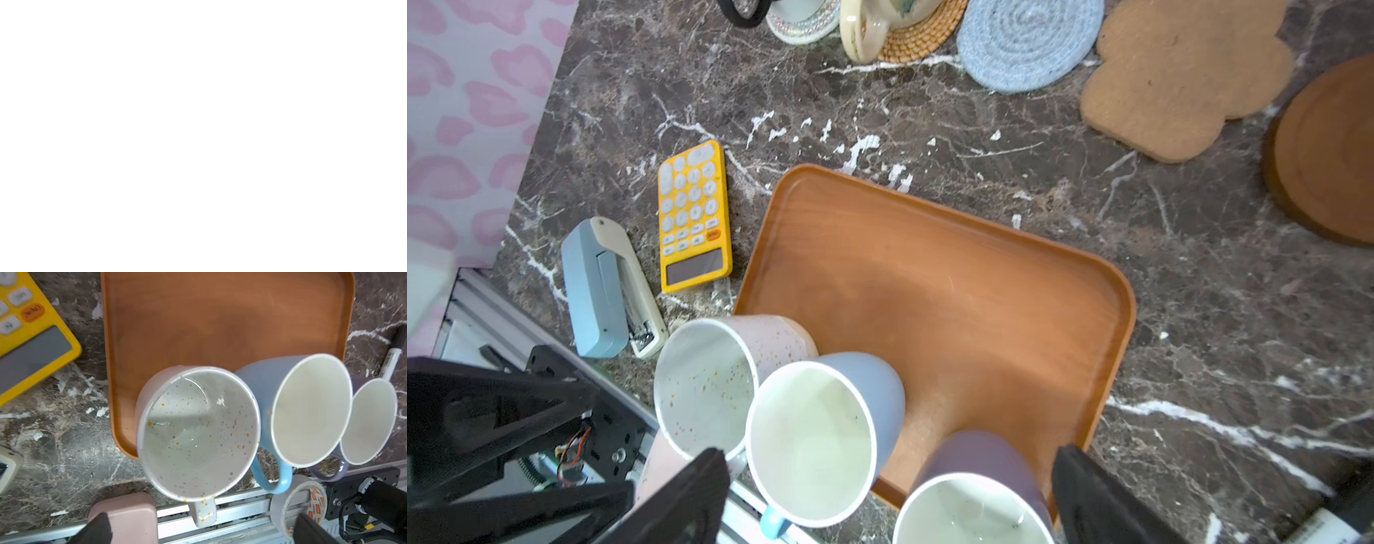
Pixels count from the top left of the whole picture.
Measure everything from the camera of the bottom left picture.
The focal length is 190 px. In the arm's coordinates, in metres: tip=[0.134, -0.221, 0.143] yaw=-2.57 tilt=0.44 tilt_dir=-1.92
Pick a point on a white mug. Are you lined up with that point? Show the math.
White mug: at (198, 433)
Going straight down, the gripper lands at: (172, 470)
Offset right in the picture ≈ 0.042 m
Offset up in the picture ≈ 0.006 m
Picture right, in the arm's axes = (cos(yaw), sin(yaw)) = (cos(-2.57), sin(-2.57)) = (-0.841, -0.541)
Picture up, in the arm's axes = (-sin(yaw), cos(yaw)) = (0.541, -0.841)
Move = offset right × picture right + offset up × picture up = 0.042 × (-0.841, -0.541) + 0.006 × (0.541, -0.841) = (-0.032, -0.028) m
New position = tip + move = (0.134, -0.221) + (-0.032, -0.028) = (0.102, -0.249) m
Distance to move = √((-0.032)² + (-0.028)²) = 0.043 m
Lined up (within 0.02 m)? 0.043 ≥ 0.02, so no
